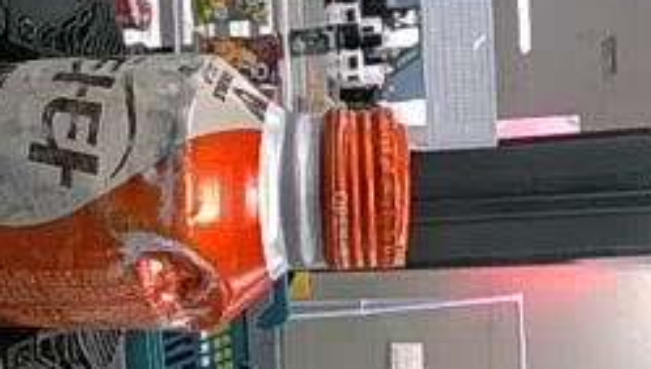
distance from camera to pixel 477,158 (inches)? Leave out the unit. 60.1
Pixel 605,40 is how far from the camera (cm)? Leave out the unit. 398.0
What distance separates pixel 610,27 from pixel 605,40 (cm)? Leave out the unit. 12.0
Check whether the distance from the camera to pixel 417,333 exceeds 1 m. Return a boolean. True
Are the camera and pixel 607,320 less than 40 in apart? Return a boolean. False
